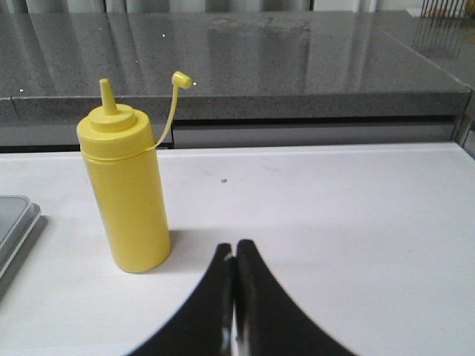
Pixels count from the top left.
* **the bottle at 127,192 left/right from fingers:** left: 10.0 centimetres
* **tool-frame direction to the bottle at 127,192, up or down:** down
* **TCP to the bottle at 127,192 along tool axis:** 19.9 centimetres
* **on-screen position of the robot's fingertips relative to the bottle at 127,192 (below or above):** below
